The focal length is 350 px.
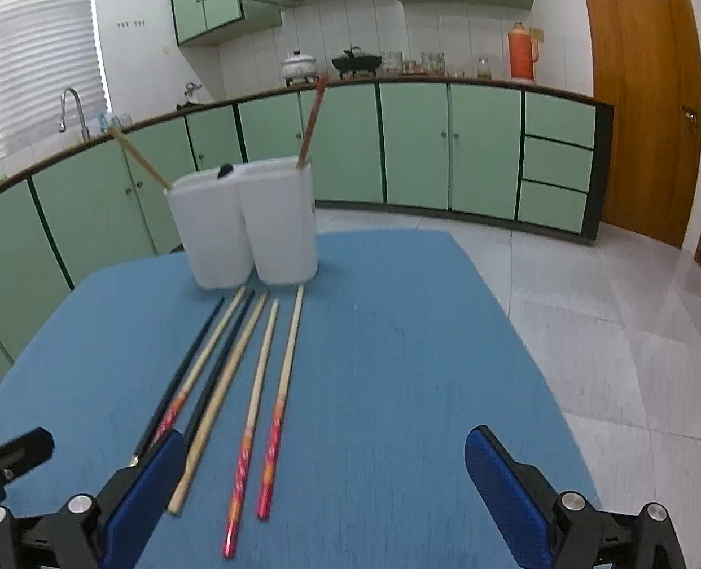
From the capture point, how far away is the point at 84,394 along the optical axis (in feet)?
0.773

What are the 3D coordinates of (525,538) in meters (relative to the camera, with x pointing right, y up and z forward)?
(0.043, -0.057, 0.057)

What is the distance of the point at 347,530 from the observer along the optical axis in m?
0.147

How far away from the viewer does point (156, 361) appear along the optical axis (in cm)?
27.0

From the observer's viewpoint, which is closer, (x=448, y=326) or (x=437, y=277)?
(x=448, y=326)

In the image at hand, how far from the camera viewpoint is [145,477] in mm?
67

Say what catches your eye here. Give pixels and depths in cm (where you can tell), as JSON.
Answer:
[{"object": "blue cloth", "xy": [410, 341], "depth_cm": 27.4}, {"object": "red-ended stick", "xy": [310, 120], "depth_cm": 26.6}, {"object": "orange flask", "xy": [521, 52]}]

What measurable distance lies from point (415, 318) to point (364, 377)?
0.082 meters

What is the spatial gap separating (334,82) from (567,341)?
1.634 metres

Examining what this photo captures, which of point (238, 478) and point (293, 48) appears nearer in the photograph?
point (238, 478)

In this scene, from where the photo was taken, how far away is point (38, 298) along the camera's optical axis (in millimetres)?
998

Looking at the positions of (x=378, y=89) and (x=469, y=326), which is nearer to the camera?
(x=469, y=326)

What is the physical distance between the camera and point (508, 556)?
122 millimetres

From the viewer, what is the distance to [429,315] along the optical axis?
302 millimetres

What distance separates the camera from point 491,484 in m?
0.081

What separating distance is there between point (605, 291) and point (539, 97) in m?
0.919

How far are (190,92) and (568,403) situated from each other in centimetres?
273.1

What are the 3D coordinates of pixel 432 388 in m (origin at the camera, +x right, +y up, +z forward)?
(0.058, -0.071, 0.229)
